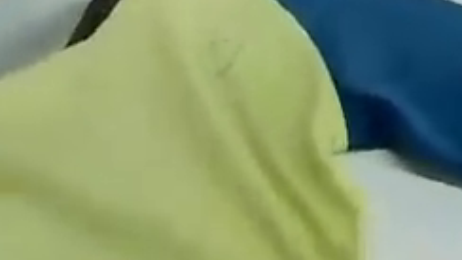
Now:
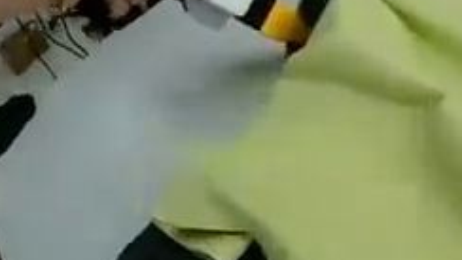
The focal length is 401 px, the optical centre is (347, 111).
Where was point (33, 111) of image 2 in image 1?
out of view
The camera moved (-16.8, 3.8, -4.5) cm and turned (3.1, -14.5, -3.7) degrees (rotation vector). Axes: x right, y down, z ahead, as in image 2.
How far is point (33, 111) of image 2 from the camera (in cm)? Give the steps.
In image 1: out of view, so can't triangulate
Estimated depth ≈ 36.3 cm
